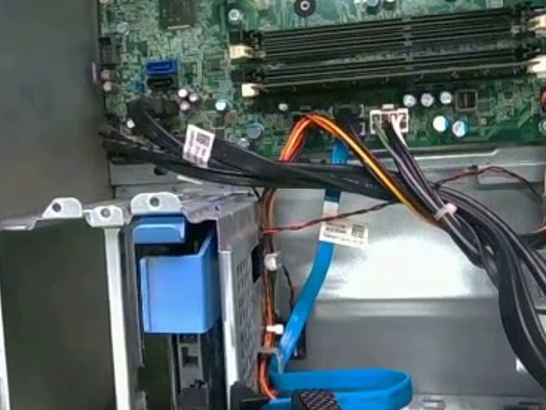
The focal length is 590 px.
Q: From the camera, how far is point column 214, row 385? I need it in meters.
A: 0.209 m
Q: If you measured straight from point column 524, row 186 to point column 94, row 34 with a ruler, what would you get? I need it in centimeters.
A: 25.0 cm
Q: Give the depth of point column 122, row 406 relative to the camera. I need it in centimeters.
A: 20.5 cm
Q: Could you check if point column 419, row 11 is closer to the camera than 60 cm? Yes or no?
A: yes
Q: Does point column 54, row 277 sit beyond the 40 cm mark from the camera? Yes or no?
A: no
